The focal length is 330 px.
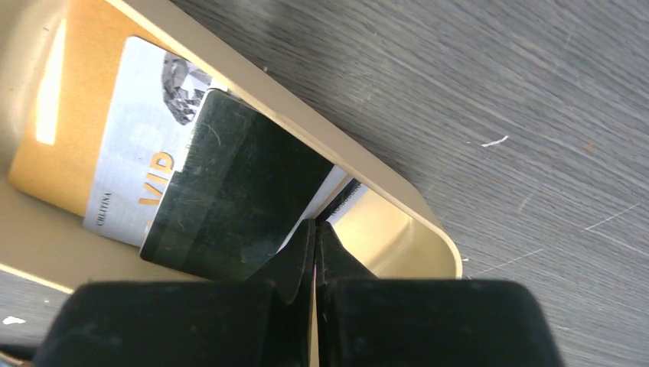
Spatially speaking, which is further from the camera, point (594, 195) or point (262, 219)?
point (594, 195)

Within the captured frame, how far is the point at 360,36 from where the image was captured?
12.4 centimetres

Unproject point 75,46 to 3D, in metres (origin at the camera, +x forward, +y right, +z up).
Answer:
(0.113, -0.084, 0.049)

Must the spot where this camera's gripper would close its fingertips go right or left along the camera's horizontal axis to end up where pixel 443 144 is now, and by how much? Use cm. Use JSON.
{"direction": "right", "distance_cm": 5.9}

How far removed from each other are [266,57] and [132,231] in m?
0.096

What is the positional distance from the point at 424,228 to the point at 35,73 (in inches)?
6.59

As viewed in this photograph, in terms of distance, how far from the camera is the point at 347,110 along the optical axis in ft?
0.452

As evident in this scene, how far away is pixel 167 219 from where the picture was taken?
143 millimetres

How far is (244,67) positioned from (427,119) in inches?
3.12

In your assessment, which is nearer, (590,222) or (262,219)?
(262,219)

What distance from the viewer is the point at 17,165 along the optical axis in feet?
0.426

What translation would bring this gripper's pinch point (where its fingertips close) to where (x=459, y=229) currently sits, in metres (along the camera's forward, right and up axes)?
(0.027, 0.077, -0.004)

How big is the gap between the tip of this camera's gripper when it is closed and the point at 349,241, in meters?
0.028

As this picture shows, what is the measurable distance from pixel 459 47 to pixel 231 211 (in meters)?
0.114

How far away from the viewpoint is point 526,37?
0.421 ft

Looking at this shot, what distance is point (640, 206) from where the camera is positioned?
0.178 metres

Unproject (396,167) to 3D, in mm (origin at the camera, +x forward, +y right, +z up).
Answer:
(153, 35, 10)

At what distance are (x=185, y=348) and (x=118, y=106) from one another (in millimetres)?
120

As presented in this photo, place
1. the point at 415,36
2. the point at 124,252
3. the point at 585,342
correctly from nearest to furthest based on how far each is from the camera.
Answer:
the point at 415,36, the point at 124,252, the point at 585,342

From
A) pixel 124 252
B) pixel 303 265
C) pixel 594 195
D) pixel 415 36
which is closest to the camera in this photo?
pixel 303 265

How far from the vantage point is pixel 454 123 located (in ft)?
0.475

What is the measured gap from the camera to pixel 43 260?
12.0 centimetres

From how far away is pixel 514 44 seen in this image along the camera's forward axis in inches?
5.09

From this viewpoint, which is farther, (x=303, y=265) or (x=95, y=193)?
(x=95, y=193)

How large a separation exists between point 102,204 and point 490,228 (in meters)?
0.190

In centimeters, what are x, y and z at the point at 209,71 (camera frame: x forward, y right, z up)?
(8.9, -3.0, 3.1)

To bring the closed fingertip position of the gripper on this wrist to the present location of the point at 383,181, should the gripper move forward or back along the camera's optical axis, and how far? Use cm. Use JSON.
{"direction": "back", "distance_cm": 3.1}
